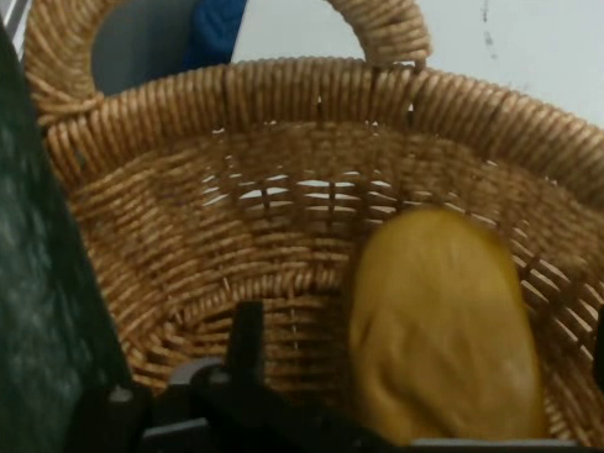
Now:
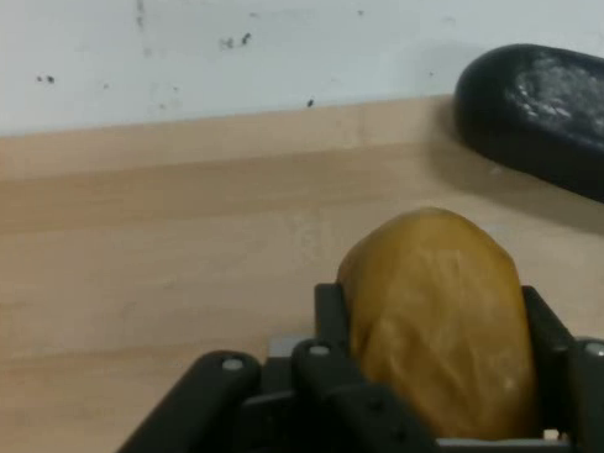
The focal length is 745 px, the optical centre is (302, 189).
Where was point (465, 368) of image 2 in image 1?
moved
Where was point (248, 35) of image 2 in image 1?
out of view
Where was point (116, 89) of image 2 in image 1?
out of view
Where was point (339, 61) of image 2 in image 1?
out of view
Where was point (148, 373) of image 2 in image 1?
out of view
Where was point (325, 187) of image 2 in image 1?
out of view
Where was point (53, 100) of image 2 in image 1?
out of view
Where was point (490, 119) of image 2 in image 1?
out of view
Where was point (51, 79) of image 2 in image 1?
out of view
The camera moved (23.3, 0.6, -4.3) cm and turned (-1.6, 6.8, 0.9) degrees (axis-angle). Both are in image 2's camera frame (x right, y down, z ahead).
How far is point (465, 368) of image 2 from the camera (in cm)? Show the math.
In image 1: it moved, so can't triangulate
Depth by eye ≈ 14.6 cm
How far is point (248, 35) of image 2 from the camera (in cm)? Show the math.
In image 1: out of view, so can't triangulate
Depth by eye ≈ 34.0 cm
